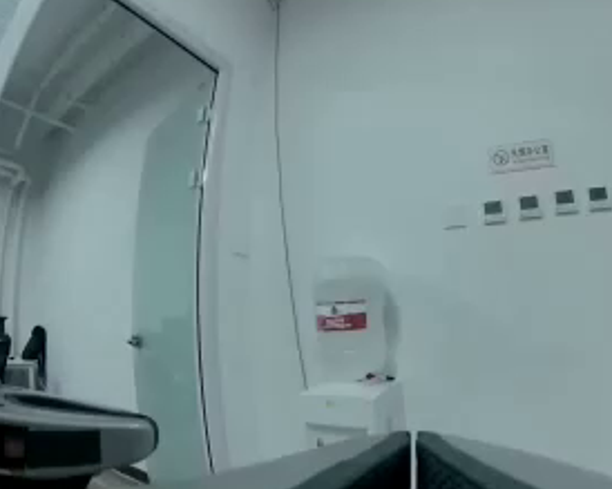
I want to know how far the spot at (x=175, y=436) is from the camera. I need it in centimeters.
162.4 cm.

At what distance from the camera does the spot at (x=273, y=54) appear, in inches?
It's about 80.4 in away.

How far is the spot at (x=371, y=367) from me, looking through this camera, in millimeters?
That's 1134 mm.

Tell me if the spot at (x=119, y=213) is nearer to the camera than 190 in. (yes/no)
yes

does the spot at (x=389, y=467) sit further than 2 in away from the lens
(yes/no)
yes

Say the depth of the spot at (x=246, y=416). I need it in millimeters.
Maybe 1510 mm.

